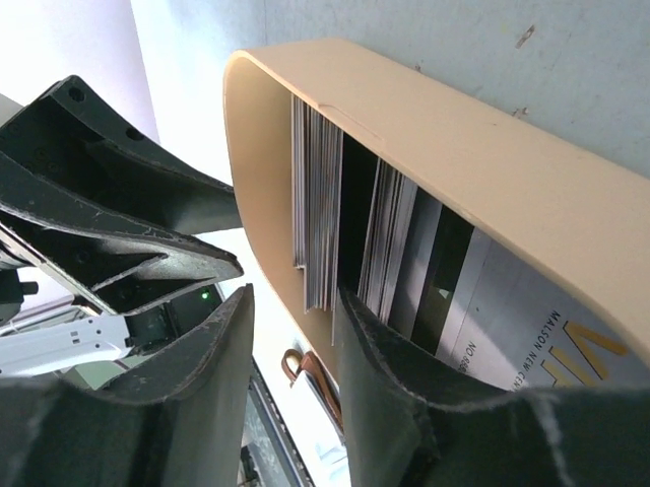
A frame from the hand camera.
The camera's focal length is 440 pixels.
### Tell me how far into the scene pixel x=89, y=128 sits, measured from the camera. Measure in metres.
approx. 0.208 meters

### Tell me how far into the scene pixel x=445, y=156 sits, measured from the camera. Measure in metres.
approx. 0.087 meters

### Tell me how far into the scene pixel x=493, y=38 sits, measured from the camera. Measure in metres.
approx. 0.110 meters

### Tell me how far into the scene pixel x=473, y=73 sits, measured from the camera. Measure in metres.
approx. 0.118 meters

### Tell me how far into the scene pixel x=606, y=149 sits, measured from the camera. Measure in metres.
approx. 0.094 meters

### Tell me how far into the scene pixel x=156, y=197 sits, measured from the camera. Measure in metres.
approx. 0.232 meters

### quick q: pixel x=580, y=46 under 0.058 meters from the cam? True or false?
false

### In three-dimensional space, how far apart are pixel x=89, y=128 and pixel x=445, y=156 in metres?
approx. 0.189 meters

